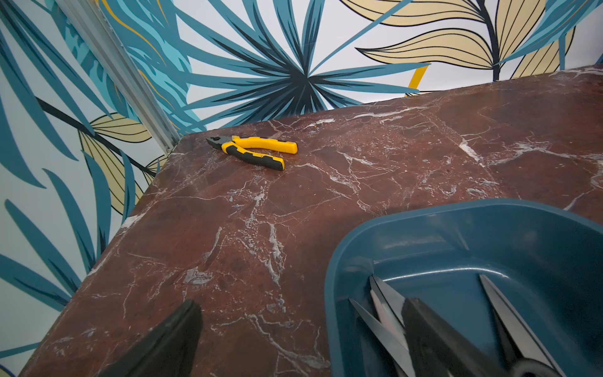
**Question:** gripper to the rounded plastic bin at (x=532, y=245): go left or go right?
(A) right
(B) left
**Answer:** A

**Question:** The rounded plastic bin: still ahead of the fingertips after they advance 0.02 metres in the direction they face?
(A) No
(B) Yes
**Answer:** B

